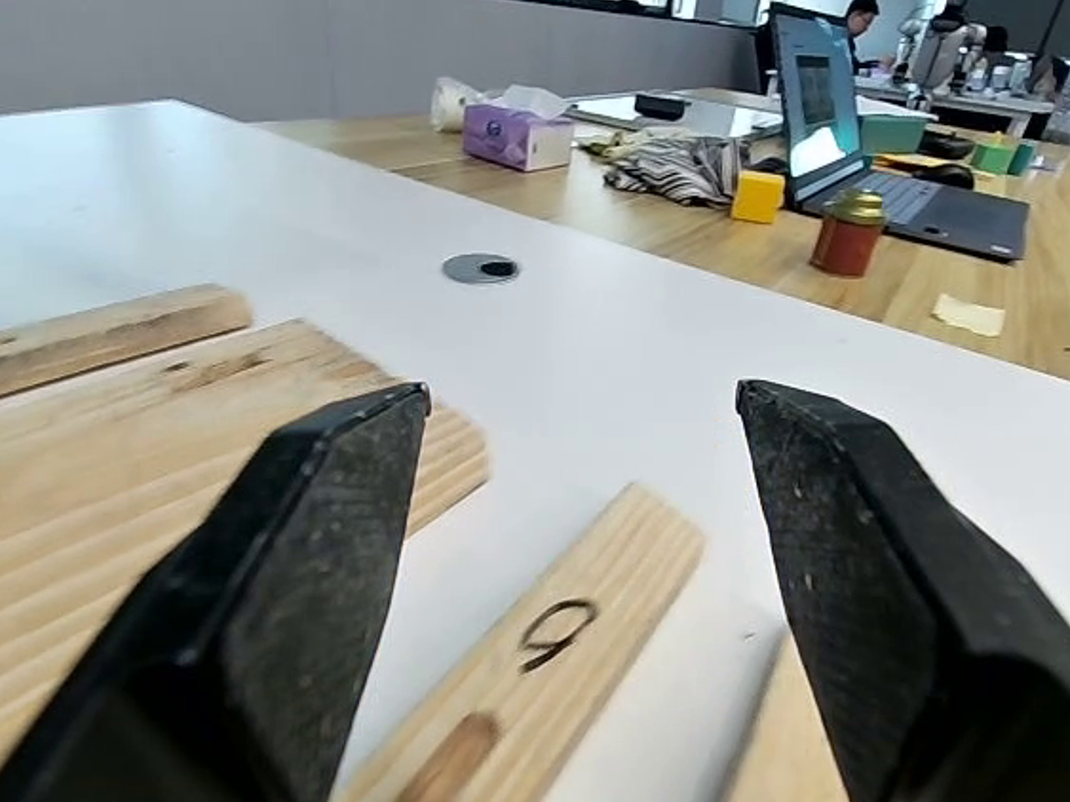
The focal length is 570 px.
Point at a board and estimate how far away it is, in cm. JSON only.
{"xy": [483, 745], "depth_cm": 13.7}
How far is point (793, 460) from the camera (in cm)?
8.0
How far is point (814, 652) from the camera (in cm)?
7.5
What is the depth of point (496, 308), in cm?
39.2
